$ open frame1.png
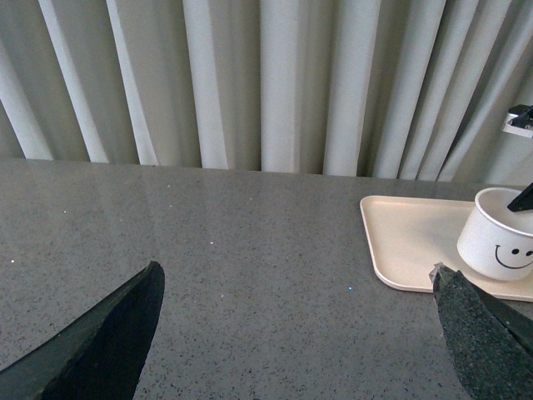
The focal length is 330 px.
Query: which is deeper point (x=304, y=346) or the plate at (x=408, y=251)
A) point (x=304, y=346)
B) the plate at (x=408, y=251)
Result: B
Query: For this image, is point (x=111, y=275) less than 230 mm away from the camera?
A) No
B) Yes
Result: A
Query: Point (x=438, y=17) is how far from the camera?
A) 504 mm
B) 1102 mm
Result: A
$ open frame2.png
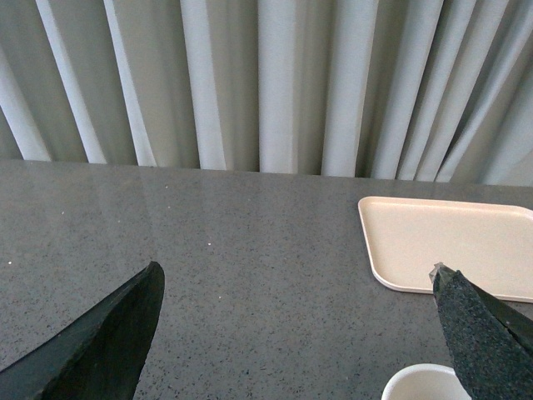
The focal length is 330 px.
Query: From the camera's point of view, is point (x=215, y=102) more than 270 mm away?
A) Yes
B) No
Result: A
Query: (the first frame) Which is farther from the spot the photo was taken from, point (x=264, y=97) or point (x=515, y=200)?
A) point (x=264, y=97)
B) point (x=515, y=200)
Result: A
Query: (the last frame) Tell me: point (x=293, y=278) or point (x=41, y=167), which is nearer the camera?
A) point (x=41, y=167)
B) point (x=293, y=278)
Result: B
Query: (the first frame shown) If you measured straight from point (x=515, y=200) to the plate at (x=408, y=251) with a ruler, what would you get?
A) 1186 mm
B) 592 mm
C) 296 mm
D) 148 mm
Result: D
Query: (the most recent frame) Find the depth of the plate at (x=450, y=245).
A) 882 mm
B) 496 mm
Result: B
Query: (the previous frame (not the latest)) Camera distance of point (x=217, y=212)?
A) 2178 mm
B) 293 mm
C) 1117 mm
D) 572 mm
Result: D
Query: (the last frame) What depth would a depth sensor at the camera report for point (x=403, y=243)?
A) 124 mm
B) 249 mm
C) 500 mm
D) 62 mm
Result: C
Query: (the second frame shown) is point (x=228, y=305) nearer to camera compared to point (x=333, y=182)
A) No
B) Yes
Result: B
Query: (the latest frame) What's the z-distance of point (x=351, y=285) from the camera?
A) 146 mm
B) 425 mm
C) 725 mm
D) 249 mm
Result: B
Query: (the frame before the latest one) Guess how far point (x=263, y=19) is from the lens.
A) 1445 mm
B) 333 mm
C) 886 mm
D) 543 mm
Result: D
